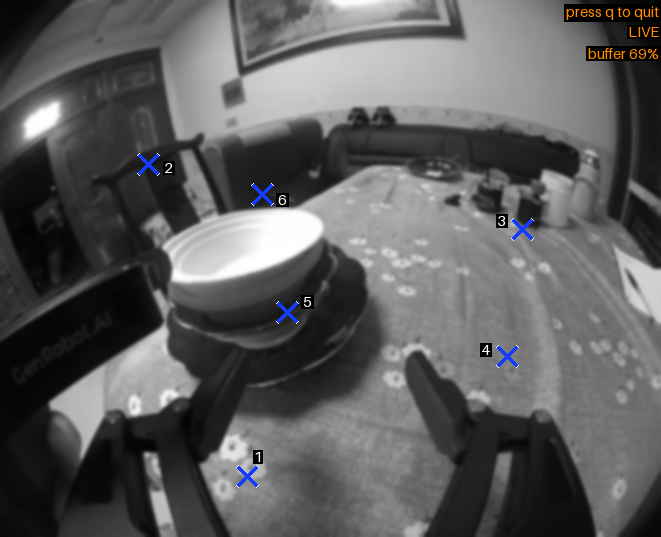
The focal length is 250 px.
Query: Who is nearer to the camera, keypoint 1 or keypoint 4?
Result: Keypoint 1
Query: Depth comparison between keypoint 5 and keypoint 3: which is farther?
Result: Keypoint 3
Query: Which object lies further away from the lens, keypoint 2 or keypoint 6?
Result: Keypoint 6
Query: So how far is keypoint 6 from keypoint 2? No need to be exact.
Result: 0.89 m
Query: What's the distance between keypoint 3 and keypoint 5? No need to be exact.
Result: 0.44 m
